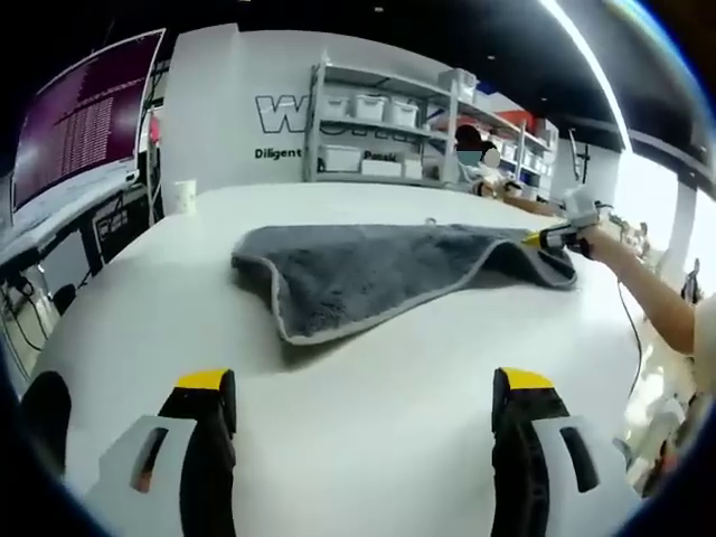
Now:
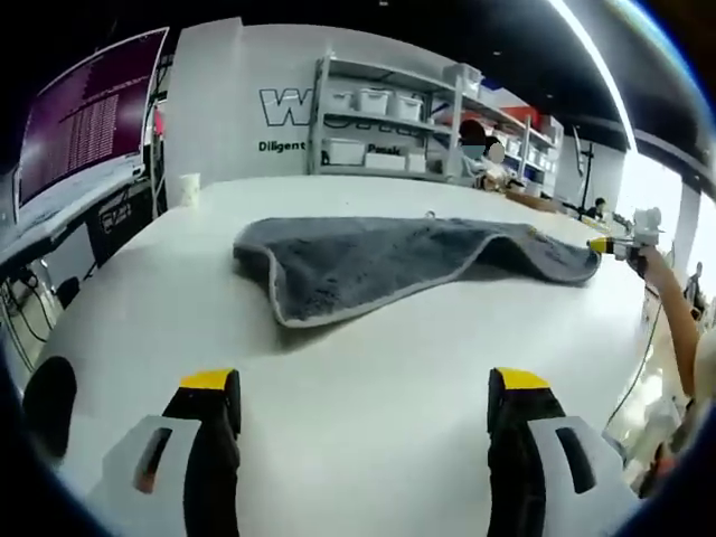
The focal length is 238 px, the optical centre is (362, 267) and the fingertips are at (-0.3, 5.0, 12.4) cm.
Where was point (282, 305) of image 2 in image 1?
[286, 320]
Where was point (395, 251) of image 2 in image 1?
[400, 259]
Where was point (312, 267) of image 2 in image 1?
[315, 278]
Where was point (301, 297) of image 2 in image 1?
[305, 310]
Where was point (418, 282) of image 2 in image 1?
[426, 292]
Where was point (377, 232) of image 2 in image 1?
[380, 239]
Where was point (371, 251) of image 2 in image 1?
[376, 259]
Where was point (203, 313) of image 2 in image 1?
[200, 327]
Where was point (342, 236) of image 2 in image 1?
[345, 244]
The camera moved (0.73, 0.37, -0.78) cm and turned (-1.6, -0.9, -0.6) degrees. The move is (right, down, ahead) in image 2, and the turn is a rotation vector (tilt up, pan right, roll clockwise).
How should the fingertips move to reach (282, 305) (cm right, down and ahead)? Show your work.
Match in image 1: (286, 320)
Lens distortion: small
With the camera's turn undone = (286, 320) rotated by (1.6, 0.9, 0.6) degrees = (290, 312)
Parallax in x = 290 - 282 = 8 px, too small to triangulate
Depth ≈ 18.5 cm
Right of the camera ≈ -6.5 cm
Down from the camera ≈ 3.1 cm
From the fingertips = (right, down, depth) - fingertips = (-6.5, 3.1, 18.5) - (-0.3, 5.0, 12.4) = (-6.2, -1.9, 6.1) cm
Would the fingertips close on that exact spot? no
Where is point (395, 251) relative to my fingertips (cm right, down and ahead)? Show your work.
Match in image 1: (400, 259)
Lens distortion: small
With the camera's turn undone = (400, 259) rotated by (1.6, 0.9, 0.6) degrees = (404, 253)
Parallax in x = 404 - 395 = 9 px, too small to triangulate
Depth ≈ 29.9 cm
Right of the camera = (x - centre x) * depth / focal length = (395 - 362) * 29.9 / 238 = 4.1 cm
Down from the camera = (y - centre y) * depth / focal length = (251 - 267) * 29.9 / 238 = -2.0 cm
From the fingertips = (right, down, depth) - fingertips = (4.1, -2.0, 29.9) - (-0.3, 5.0, 12.4) = (4.4, -7.0, 17.5) cm
Would the fingertips close on that exact spot? no
